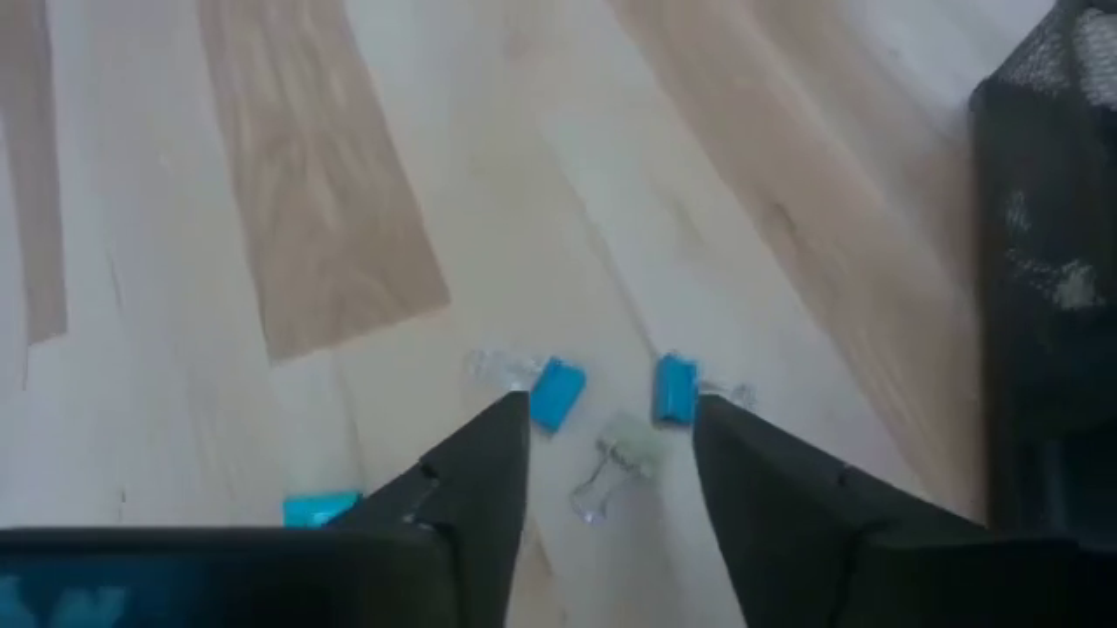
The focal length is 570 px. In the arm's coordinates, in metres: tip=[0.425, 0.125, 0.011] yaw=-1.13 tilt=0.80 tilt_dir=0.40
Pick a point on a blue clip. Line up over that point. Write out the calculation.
Blue clip: pixel (561, 384)
Spot straight below the gripper: (599, 443)
Gap right in the picture ≈ -0.009 m
Gap up in the picture ≈ 0.013 m
Picture right, in the arm's axes = (cos(yaw), sin(yaw)) = (cos(-1.13), sin(-1.13)) = (0.427, -0.904)
Picture up, in the arm's axes = (-sin(yaw), cos(yaw)) = (0.904, 0.427)
Move = gap right × picture right + gap up × picture up = -0.009 × (0.427, -0.904) + 0.013 × (0.904, 0.427) = (0.008, 0.014) m
Target = tip + move = (0.425, 0.125) + (0.008, 0.014) = (0.433, 0.139) m
Length of the move = √(0.008² + 0.014²) = 0.016 m
Lined up to begin with (within 0.02 m)? 0.016 < 0.02, so yes
